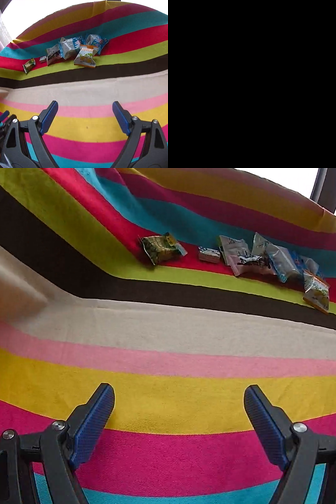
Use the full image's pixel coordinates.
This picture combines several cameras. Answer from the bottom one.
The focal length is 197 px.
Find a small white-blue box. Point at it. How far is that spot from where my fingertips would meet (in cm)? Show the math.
Where the fingertips would meet: at (178, 383), depth: about 13.1 cm
Small white-blue box: at (209, 254), depth: about 27.8 cm
Forward = object depth - fingertip depth = 27.8 - 13.1 = 14.7 cm
Right of the fingertips: about 4.5 cm
Down from the fingertips: about -15.1 cm
Straight-line distance = sqrt(forward^2 + right^2 + down^2) = sqrt(14.7^2 + 4.5^2 + (-15.1)^2) = 21.5 cm
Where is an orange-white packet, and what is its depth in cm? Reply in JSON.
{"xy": [317, 290], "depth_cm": 25.4}
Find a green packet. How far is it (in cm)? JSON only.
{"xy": [161, 248], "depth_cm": 25.6}
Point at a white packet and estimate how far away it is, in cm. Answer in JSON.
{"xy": [241, 251], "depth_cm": 28.3}
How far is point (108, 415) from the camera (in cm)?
10.3
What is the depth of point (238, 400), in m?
0.137
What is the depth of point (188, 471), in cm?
9.8
